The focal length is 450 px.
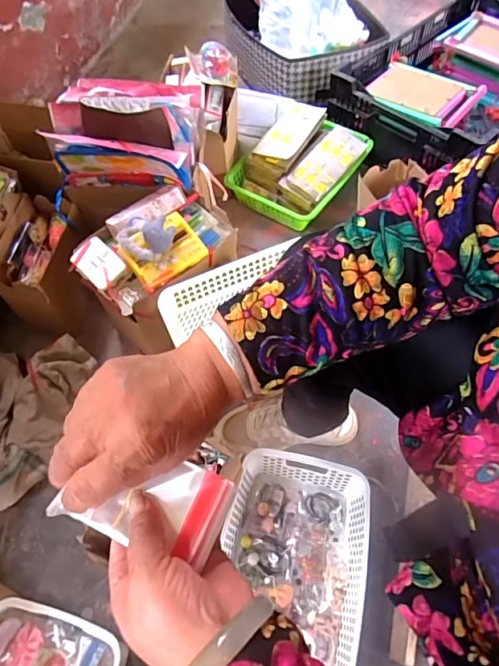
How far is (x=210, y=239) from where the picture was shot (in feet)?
2.46

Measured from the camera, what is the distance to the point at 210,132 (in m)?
0.93

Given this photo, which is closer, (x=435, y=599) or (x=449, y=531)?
(x=449, y=531)

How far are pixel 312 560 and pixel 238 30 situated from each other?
1.30 m

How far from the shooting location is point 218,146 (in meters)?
0.98

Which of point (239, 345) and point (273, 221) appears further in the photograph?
point (273, 221)

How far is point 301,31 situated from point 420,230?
3.916 ft

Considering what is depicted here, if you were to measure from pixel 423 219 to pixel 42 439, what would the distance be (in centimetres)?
71.6

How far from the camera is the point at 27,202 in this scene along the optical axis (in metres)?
0.88

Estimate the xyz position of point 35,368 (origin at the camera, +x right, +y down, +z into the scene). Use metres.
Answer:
(-0.367, 0.059, 0.787)

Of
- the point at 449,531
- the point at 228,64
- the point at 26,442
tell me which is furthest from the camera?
the point at 228,64

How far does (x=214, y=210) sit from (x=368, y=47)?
713 mm

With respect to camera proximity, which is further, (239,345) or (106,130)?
(106,130)

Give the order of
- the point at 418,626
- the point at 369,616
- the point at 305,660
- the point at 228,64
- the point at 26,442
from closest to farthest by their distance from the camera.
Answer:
the point at 305,660
the point at 418,626
the point at 369,616
the point at 26,442
the point at 228,64

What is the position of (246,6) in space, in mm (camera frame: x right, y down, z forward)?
(-8, -974, 1309)

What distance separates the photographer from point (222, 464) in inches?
26.38

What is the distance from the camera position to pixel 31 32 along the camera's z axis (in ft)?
3.87

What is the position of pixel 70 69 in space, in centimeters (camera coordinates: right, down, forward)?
(-55.4, -82.0, 138.2)

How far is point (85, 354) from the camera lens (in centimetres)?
84.9

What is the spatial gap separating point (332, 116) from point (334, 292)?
96.5cm

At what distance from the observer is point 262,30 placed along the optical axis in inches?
49.20

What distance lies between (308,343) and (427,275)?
101 mm

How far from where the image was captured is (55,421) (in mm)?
798
